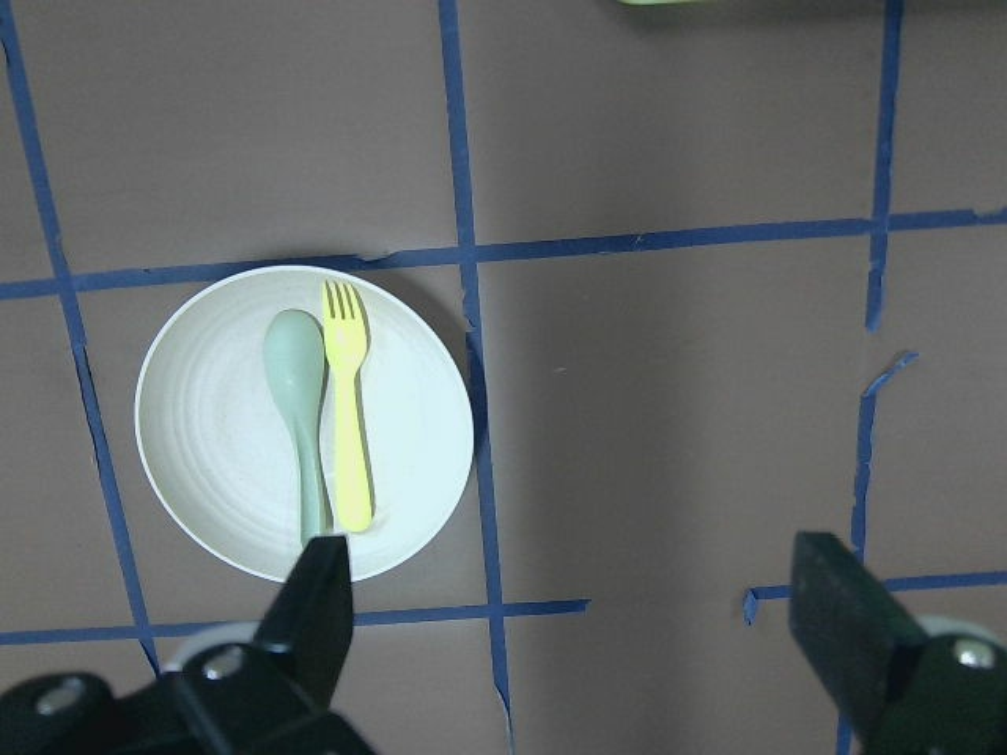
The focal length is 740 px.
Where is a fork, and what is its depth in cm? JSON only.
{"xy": [343, 321], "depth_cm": 42.9}
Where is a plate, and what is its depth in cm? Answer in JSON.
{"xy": [211, 431], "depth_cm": 45.8}
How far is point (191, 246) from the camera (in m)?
0.43
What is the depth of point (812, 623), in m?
0.13
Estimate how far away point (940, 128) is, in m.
0.41
